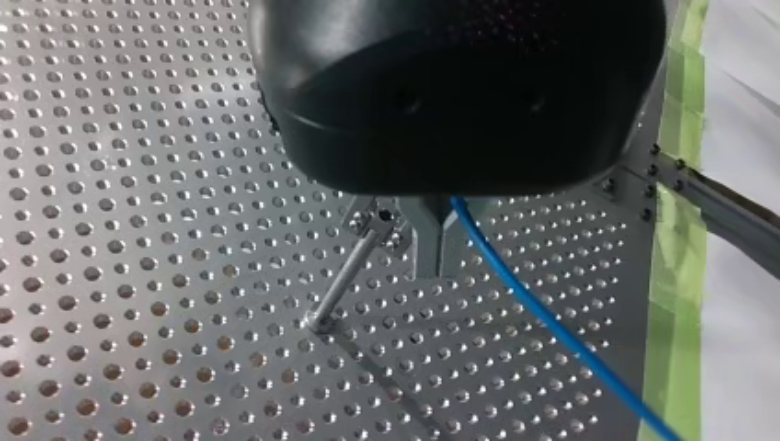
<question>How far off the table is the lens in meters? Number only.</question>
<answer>0.313</answer>
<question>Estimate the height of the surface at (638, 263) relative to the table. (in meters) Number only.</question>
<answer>0.000</answer>
